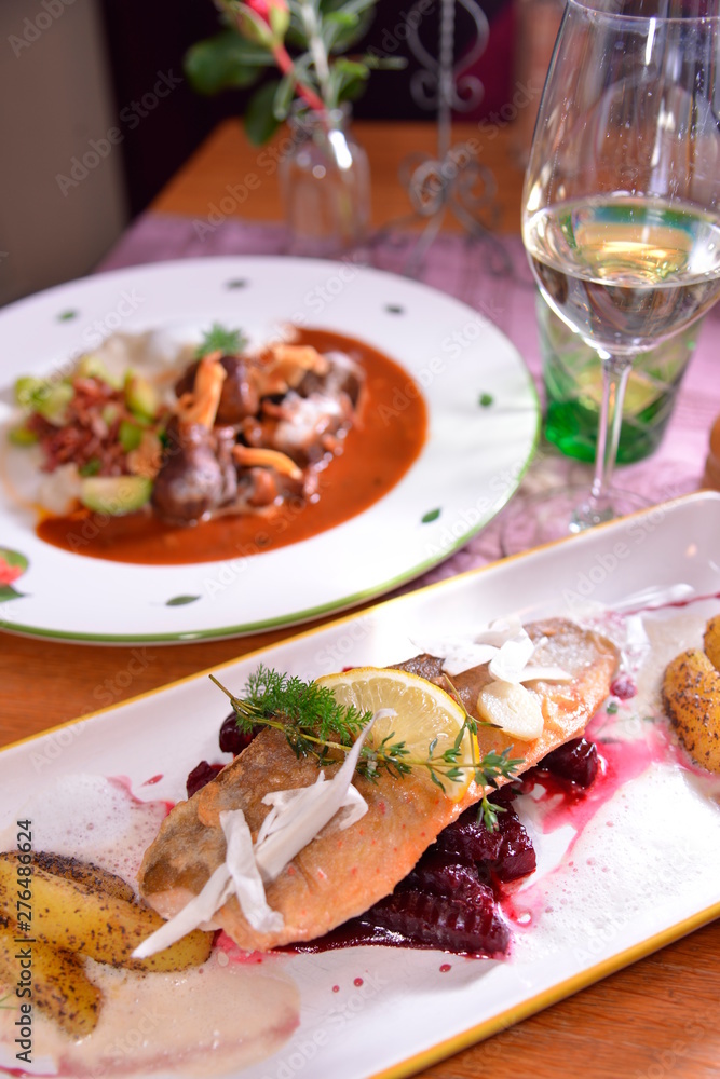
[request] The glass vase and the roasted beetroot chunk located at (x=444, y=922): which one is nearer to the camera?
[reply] the roasted beetroot chunk
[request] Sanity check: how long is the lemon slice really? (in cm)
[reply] 5.1 cm
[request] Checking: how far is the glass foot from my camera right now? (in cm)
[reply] 65.6 cm
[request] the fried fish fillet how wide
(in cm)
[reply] 6.2 cm
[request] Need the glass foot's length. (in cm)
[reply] 6.6 cm
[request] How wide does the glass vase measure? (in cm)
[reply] 5.4 cm
